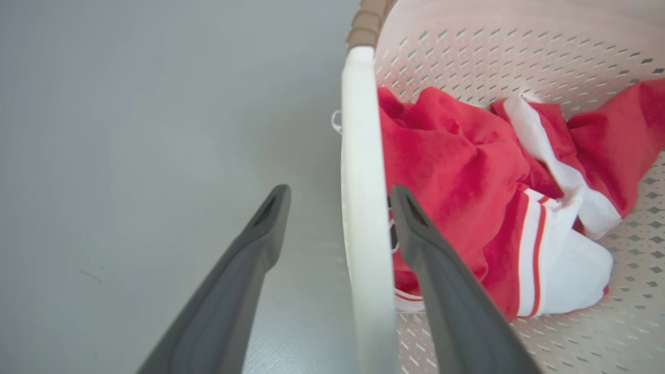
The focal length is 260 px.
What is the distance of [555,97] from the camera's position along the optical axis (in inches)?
6.77

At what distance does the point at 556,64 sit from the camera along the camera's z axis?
156 millimetres

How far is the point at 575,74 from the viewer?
159 millimetres

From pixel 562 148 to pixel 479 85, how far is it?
68mm

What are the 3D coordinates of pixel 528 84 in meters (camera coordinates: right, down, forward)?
(0.133, -0.064, 0.168)

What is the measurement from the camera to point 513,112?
174 millimetres

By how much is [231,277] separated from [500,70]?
7.56 inches

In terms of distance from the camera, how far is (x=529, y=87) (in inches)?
6.70

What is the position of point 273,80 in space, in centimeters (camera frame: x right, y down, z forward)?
(-5.4, -9.1, 23.4)

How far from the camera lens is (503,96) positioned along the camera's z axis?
18.0 centimetres

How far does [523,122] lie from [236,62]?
0.782 ft

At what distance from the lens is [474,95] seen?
0.18m

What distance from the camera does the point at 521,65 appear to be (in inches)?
6.26

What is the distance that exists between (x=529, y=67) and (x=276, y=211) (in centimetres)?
18.3

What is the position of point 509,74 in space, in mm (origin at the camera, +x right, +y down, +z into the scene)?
(117, -69, 163)

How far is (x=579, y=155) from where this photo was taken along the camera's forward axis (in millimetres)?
168
